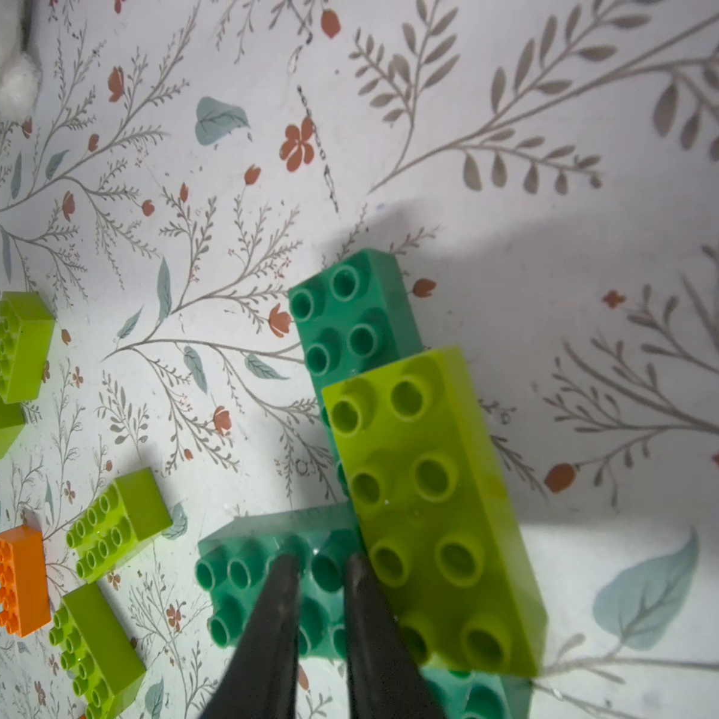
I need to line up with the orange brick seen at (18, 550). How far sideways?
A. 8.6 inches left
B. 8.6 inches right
A
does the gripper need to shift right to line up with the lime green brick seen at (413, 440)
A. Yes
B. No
A
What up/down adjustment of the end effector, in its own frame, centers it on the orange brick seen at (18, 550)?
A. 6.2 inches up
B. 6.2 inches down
B
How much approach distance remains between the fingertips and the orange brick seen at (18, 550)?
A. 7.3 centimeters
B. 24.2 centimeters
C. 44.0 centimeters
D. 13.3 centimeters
D
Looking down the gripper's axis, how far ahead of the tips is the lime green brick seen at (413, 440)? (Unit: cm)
0.8 centimeters
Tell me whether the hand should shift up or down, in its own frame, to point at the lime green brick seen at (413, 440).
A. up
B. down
A
